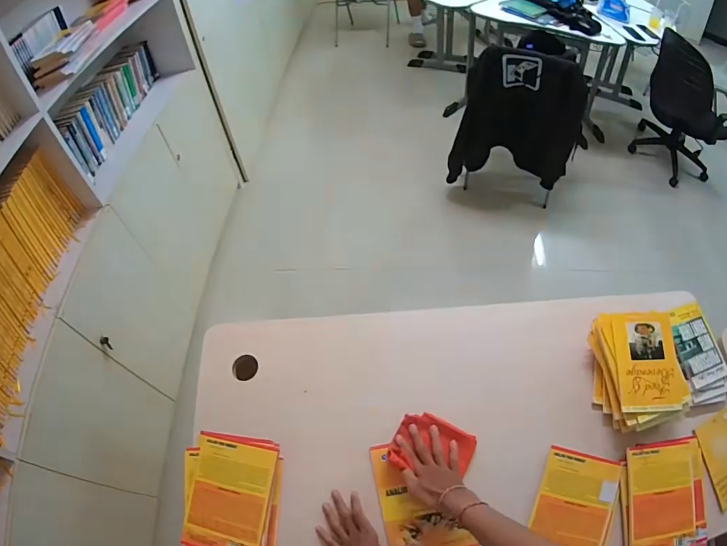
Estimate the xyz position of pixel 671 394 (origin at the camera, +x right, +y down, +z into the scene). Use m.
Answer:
(0.607, 0.228, 0.650)

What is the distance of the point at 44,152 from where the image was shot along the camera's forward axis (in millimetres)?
955

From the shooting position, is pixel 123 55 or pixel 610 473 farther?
pixel 123 55

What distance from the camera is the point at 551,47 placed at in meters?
1.36

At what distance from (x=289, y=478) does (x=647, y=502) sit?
0.71 meters

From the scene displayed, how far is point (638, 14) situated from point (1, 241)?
304.3 cm

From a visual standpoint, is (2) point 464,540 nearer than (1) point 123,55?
Yes

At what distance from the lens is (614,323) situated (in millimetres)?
772

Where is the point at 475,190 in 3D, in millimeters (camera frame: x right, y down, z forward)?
(584, -441, 2164)

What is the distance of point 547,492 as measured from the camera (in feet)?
2.18

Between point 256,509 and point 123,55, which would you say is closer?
point 256,509

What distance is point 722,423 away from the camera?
2.233 feet

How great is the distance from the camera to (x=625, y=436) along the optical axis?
2.307 feet

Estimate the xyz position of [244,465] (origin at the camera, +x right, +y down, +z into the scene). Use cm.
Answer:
(-22.3, 35.0, 70.3)

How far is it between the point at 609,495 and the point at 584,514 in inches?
2.50

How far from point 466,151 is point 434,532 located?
67.35 inches

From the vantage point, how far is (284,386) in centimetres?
84.3

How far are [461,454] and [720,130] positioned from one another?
2.52 meters

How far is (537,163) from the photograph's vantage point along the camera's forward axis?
188.8 cm

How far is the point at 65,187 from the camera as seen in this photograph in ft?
3.57

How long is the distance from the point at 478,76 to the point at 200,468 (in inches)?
68.36
